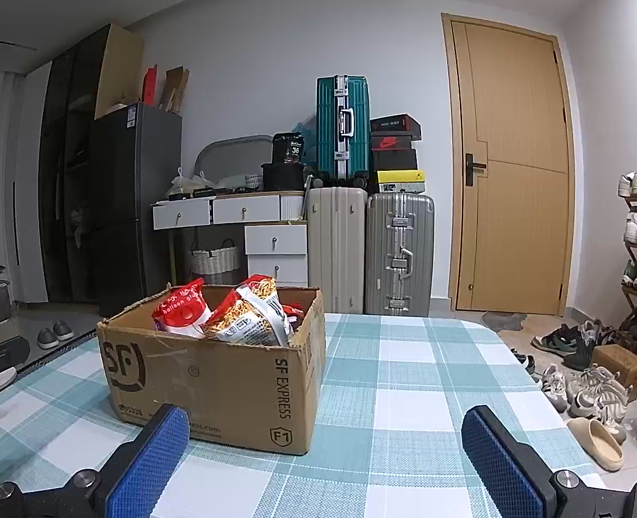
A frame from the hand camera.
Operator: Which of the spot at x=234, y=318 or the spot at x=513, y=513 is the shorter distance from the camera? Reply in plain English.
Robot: It looks like the spot at x=513, y=513 is nearer.
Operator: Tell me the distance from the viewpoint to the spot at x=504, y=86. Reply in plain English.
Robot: It's about 1.9 m away.
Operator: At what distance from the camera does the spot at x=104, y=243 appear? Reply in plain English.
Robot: Depth: 1.9 m.
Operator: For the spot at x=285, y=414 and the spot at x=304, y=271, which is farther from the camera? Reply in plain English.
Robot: That would be the spot at x=304, y=271.
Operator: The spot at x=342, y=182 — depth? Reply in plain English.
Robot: 1.8 m or so.
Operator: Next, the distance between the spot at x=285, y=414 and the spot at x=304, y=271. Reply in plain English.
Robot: Looks like 1.6 m.
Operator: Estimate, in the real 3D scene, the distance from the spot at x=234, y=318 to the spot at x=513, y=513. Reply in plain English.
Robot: Straight line: 0.2 m.
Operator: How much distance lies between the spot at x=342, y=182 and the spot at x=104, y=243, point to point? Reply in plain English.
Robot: Around 1.6 m, point to point.
